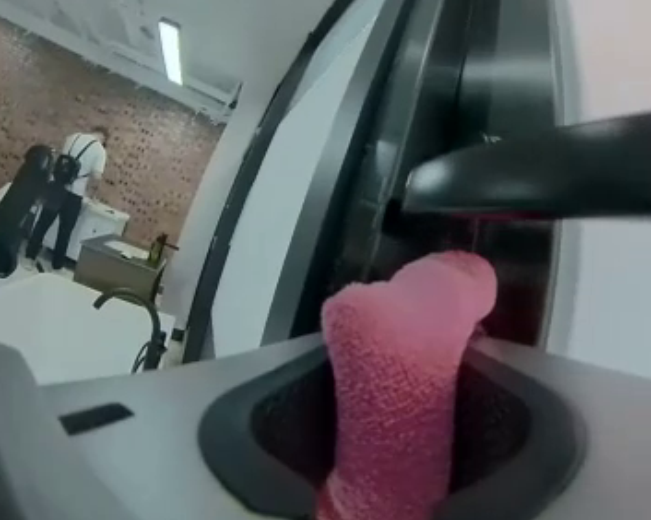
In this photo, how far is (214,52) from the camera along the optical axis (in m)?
2.272

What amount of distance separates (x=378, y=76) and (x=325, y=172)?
8.7 centimetres

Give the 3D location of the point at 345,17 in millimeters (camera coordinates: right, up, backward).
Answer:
(42, 1280, -1146)

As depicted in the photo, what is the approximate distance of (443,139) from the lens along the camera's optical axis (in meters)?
0.153

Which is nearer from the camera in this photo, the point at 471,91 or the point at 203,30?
the point at 471,91

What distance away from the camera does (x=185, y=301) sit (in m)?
2.416

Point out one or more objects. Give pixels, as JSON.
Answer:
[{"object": "rolled pink cloth", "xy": [402, 391]}, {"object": "black lever handle", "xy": [596, 166]}]

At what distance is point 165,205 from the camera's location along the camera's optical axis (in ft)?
10.456

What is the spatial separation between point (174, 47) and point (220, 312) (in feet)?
7.291

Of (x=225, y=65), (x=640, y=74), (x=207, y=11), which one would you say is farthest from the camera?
(x=225, y=65)

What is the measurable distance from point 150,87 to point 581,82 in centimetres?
404.3

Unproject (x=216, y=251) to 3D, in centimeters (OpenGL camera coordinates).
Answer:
(-62.9, 3.3, -164.7)

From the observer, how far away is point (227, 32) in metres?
1.898

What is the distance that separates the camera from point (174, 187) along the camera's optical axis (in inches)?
125.69

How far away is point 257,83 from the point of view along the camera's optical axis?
2354mm

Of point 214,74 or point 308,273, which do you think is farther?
point 214,74

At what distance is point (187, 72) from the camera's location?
108.43 inches

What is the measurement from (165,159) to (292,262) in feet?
11.954
